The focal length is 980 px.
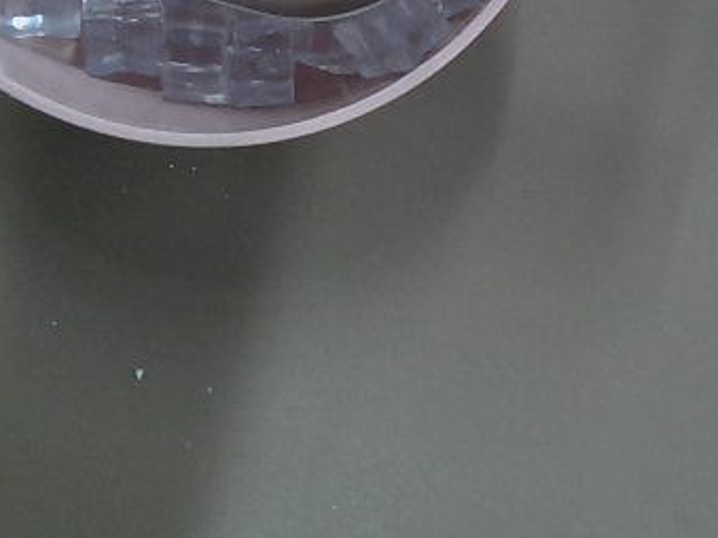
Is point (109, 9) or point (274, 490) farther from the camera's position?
point (274, 490)

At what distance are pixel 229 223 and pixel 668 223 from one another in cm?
16.0

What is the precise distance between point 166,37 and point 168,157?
62 millimetres

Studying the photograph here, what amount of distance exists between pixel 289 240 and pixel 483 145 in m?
0.08

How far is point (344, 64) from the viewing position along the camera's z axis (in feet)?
0.97

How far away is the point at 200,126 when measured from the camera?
275 millimetres

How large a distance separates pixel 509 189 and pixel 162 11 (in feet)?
0.45

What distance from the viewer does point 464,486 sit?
0.36 meters

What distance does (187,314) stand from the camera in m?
0.36

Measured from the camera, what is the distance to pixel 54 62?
0.30m

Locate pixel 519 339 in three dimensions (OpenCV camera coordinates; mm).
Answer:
(59, 26, 358)

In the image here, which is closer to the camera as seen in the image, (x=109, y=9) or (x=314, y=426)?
(x=109, y=9)

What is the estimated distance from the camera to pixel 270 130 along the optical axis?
0.26 metres

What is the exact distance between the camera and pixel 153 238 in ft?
1.19

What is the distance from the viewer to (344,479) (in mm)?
364

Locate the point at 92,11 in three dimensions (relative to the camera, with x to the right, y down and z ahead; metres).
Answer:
(-0.081, -0.078, 0.300)

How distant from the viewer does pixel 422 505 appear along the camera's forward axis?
14.31 inches

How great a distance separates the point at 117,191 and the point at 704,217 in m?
0.21

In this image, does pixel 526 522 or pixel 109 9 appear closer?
pixel 109 9

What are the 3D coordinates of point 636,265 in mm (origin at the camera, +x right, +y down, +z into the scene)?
(102, -1, 355)

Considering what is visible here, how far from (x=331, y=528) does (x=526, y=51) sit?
0.614ft
